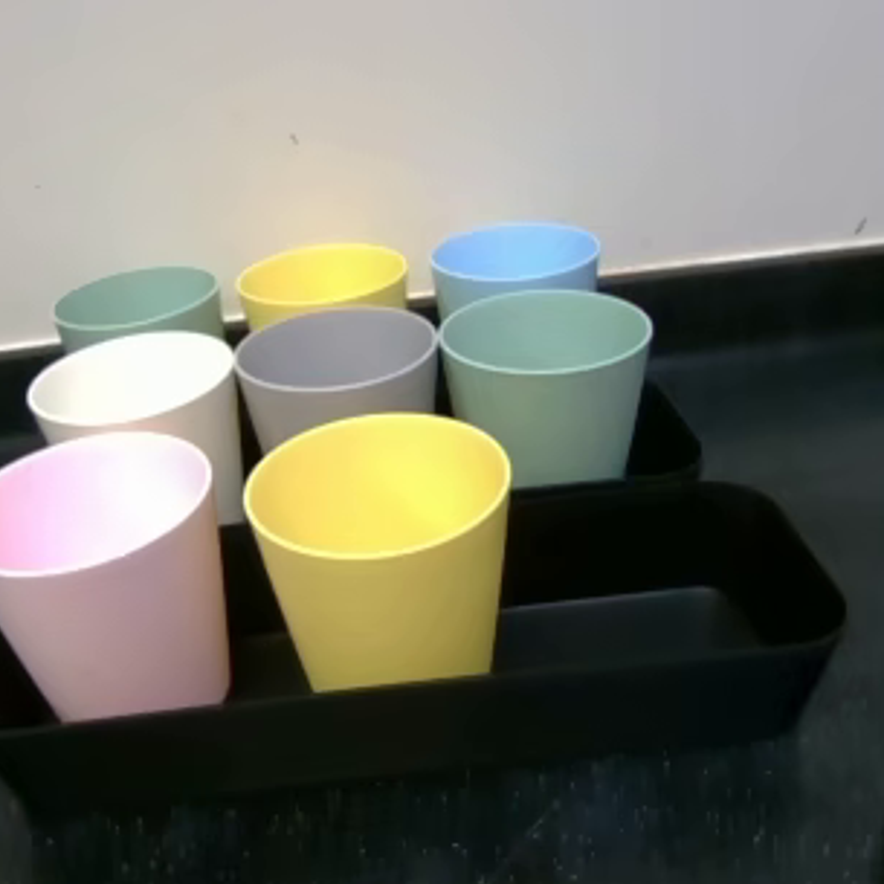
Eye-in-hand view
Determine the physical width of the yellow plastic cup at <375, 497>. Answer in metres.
about 0.07 metres
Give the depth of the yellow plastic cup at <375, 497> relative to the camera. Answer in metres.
about 0.30 metres
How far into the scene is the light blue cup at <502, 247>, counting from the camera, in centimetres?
about 43 centimetres
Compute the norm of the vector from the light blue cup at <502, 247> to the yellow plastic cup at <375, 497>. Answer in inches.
about 7 inches
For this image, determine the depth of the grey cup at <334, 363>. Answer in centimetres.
about 38 centimetres
